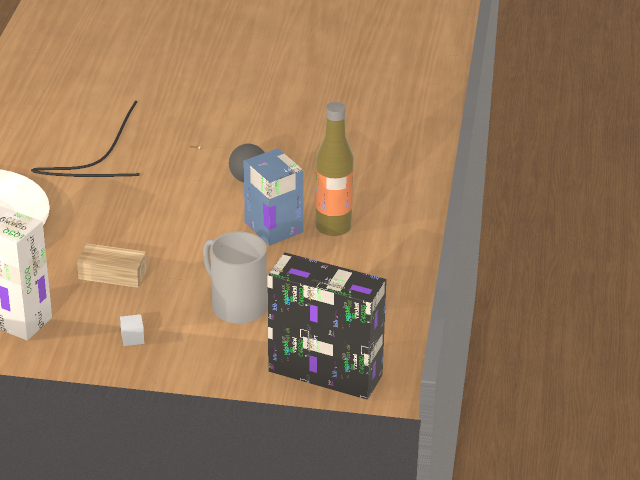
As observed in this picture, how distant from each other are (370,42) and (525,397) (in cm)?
95.1

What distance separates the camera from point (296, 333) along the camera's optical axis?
2645 mm

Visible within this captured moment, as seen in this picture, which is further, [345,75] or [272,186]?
[345,75]

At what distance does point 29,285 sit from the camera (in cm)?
271.9

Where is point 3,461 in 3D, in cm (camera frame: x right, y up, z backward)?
(-39.4, -27.6, -226.9)

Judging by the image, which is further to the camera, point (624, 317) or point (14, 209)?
point (624, 317)

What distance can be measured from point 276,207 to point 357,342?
0.393 m

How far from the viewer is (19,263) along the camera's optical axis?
8.779ft

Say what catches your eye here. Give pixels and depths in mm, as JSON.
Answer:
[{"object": "cube", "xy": [132, 330], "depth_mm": 2741}, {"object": "block", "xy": [112, 265], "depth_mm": 2856}]

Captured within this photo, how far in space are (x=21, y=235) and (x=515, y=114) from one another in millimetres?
2452

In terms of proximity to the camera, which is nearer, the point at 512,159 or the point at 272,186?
the point at 272,186

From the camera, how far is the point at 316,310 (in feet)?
8.543

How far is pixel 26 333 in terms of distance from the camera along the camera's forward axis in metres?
2.754

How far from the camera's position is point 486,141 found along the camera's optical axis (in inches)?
153.91

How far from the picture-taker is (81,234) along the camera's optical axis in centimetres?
298.0

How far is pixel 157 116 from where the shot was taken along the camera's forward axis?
326.4 centimetres

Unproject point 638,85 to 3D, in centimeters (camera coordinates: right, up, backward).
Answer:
(87.7, 42.5, -502.2)

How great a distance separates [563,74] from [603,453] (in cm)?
151.9
